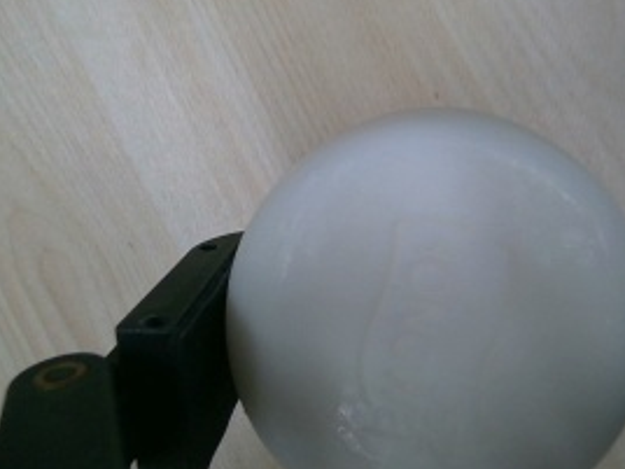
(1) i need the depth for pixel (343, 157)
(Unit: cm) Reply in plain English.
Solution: Pixel (343, 157) lies at roughly 6.9 cm from the camera.
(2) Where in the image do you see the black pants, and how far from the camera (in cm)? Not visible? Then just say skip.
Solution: skip
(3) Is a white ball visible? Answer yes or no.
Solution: Yes.
